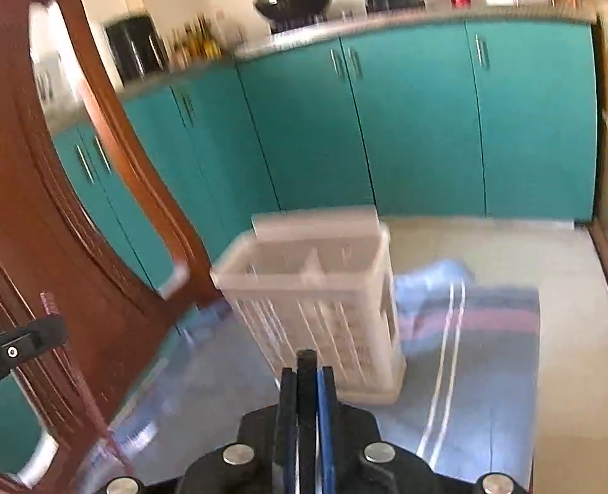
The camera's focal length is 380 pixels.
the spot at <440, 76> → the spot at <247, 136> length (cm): 76.5
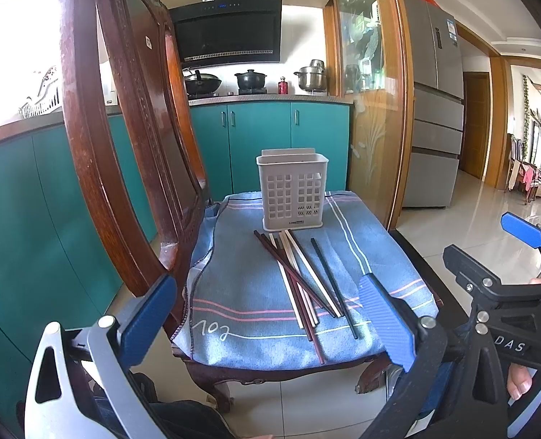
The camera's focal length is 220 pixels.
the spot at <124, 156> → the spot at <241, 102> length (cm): 84.1
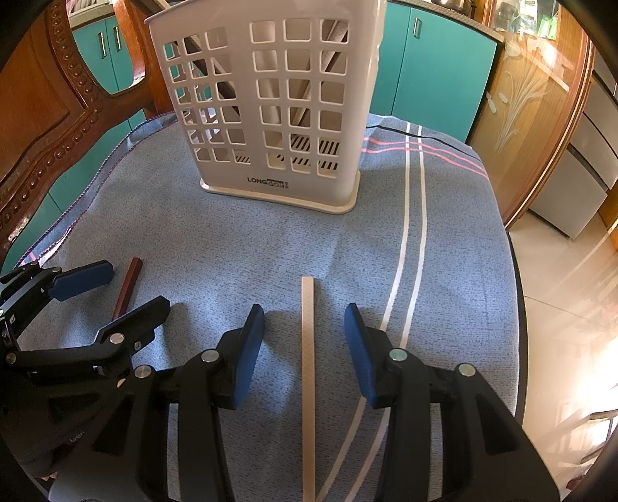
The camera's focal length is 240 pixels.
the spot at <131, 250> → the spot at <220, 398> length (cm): 14.4
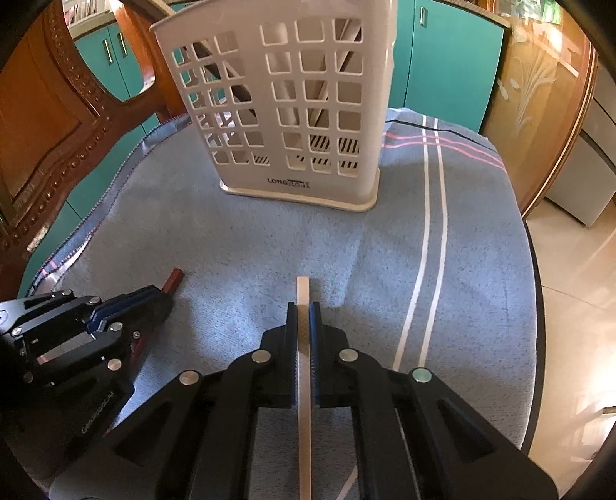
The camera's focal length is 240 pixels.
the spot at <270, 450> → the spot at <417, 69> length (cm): 126.3
